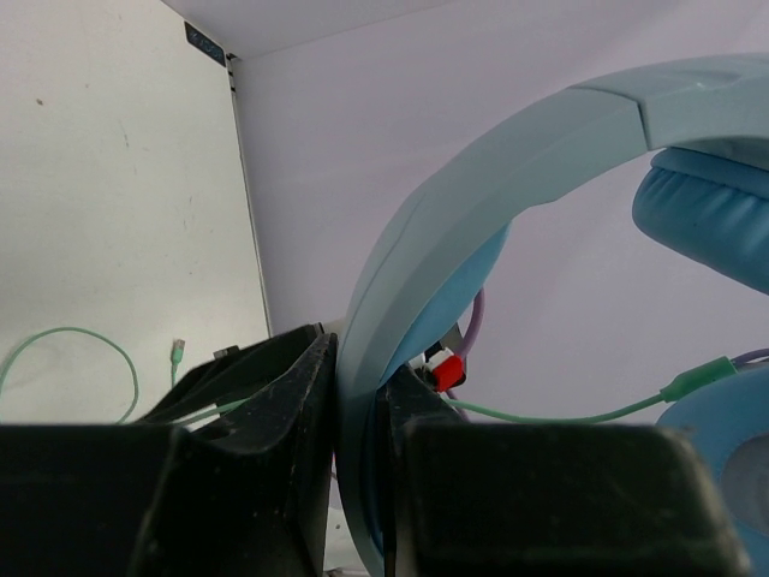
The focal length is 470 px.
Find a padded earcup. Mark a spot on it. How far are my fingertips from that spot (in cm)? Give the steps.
Where the fingertips would meet: at (358, 346), depth ≈ 14.9 cm
Padded earcup: at (701, 203), depth ≈ 11.0 cm
Forward = object depth − fingertip depth = 11.0 − 14.9 = -3.9 cm
Right of the fingertips ≈ 8.2 cm
Down from the fingertips ≈ -3.8 cm
Straight-line distance = √(forward² + right² + down²) = √((-3.9)² + 8.2² + (-3.8)²) = 9.8 cm
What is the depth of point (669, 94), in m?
0.086
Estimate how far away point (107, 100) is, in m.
0.555
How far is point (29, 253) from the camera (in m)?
0.440
